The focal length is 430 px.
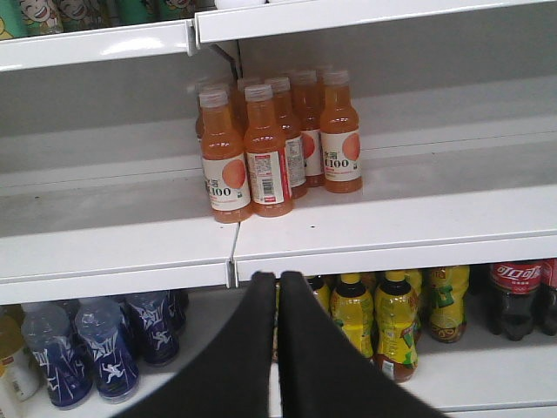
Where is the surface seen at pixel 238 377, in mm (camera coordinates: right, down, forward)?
(-6, 29, 68)

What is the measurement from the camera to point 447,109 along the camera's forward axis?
0.824m

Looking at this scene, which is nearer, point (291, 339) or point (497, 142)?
point (291, 339)

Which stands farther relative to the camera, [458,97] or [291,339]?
[458,97]

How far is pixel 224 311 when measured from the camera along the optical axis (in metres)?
0.943

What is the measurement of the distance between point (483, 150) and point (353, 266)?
1.437 ft

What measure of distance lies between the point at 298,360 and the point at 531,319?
2.723 feet

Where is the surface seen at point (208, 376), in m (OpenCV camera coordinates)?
(-0.011, 0.029, 0.069)

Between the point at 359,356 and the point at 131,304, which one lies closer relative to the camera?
the point at 359,356

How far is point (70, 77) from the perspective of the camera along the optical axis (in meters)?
0.820

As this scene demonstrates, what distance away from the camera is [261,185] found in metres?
0.651

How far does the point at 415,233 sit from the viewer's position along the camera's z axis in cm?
57.4

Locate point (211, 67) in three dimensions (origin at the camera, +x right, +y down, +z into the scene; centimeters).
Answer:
(-12.0, -24.1, 81.1)

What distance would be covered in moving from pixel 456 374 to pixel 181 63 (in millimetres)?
728

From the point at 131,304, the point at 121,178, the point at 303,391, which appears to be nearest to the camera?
the point at 303,391

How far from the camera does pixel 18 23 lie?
1.687 ft

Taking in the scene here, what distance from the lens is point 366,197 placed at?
0.699 meters

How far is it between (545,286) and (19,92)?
1019 mm

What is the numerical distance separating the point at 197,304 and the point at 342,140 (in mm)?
523

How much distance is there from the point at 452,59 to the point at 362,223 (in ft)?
1.277

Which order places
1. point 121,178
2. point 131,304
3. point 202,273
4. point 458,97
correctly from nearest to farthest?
point 202,273
point 131,304
point 458,97
point 121,178

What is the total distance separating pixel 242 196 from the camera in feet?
2.159

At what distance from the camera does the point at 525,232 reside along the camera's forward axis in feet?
1.794
